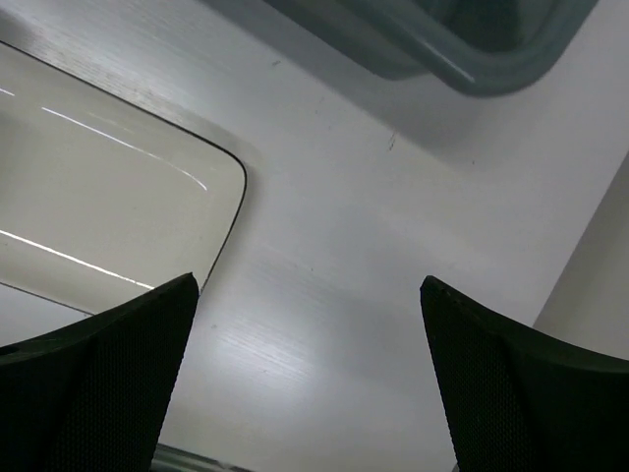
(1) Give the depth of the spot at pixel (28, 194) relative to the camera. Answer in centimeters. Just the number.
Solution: 28.9
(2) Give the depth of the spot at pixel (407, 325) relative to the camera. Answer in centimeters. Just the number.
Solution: 37.4
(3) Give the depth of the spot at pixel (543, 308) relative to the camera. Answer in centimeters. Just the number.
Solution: 40.4
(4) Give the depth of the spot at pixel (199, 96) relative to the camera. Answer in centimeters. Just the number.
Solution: 30.3
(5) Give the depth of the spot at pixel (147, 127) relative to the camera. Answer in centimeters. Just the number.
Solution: 29.9
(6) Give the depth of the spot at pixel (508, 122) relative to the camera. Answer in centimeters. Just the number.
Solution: 36.1
